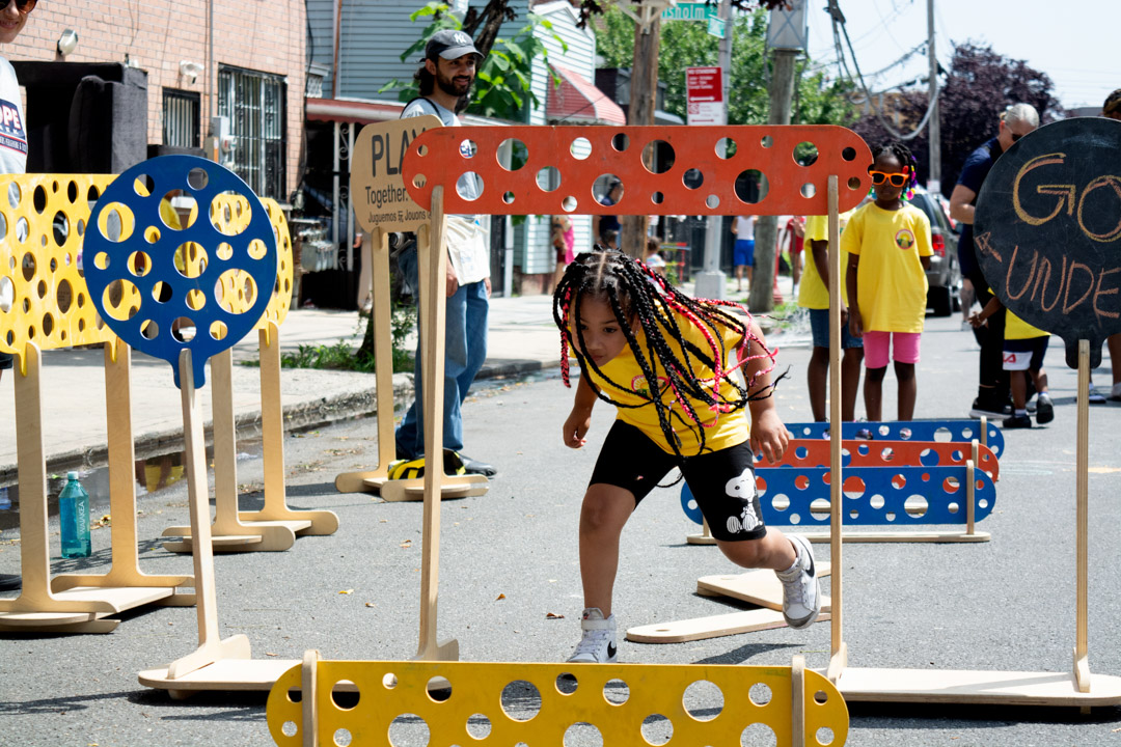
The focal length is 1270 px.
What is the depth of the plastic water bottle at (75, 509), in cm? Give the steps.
Edge pixels: (72, 471), (76, 557)
True span ≈ 36.7 cm
Apparent span = √((76 - 72)² + (557 - 471)²) = 86 px
Depth = focal length · true span / apparent span = 1270 · 36.7 / 86 = 542.0 cm
